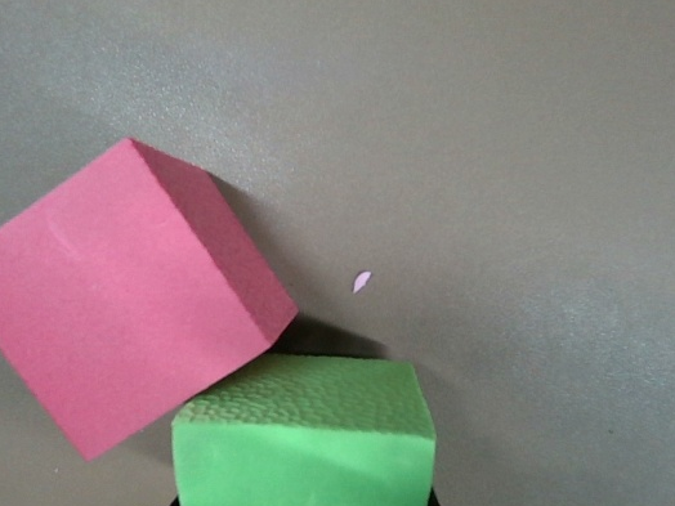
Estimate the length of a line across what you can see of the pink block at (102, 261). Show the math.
Real size ≈ 5.9 cm
Edge pixels: (52, 190), (196, 393)
Size in pixels = √((196 − 52)² + (393 − 190)²) = 249 px
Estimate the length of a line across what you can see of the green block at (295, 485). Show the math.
Real size ≈ 5.8 cm
Edge pixels: (178, 485), (430, 485)
Size in pixels = 430 − 178 = 252 px
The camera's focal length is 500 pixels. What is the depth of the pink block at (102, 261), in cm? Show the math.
Depth = focal length × real size ÷ size in pixels = 500 × 5.9 ÷ 249 = 11.8 cm
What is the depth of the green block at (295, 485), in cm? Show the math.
Depth = focal length × real size ÷ size in pixels = 500 × 5.8 ÷ 252 = 11.5 cm
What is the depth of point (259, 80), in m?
0.169
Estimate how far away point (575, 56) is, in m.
0.166
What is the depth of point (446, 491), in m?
0.193
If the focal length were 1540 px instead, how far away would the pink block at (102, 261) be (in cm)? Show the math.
Depth = focal length × real size ÷ size in pixels = 1540 × 5.9 ÷ 249 = 36.5 cm
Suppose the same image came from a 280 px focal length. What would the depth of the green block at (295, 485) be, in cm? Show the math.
Depth = focal length × real size ÷ size in pixels = 280 × 5.8 ÷ 252 = 6.4 cm
